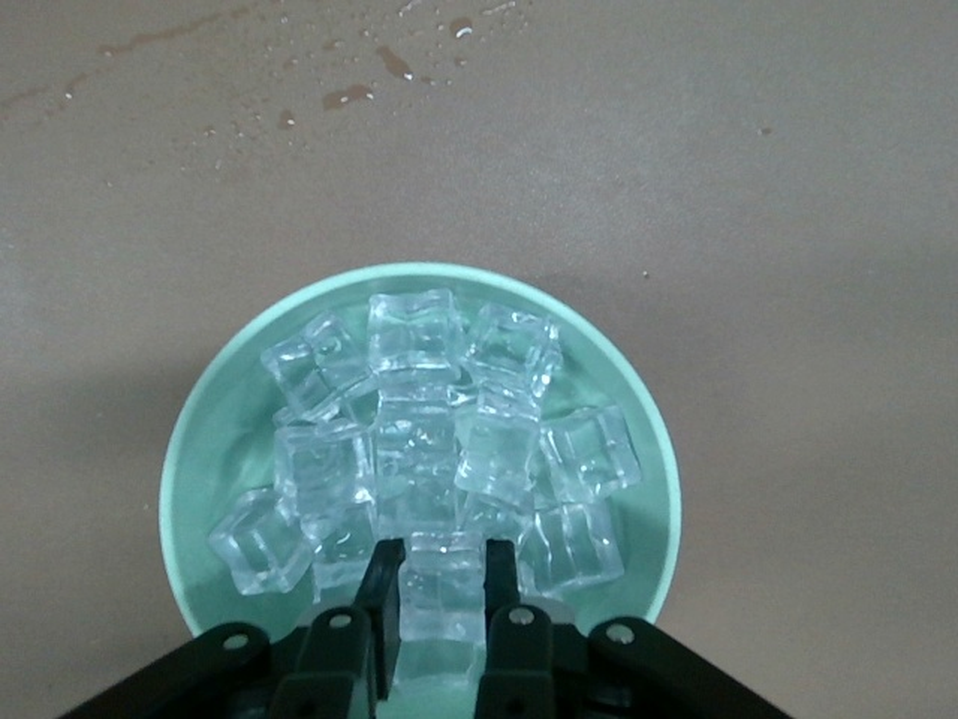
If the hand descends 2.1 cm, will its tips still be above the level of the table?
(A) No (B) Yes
B
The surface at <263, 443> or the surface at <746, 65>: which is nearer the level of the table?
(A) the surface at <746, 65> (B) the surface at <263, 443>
A
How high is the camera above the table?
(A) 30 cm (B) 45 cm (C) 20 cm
C
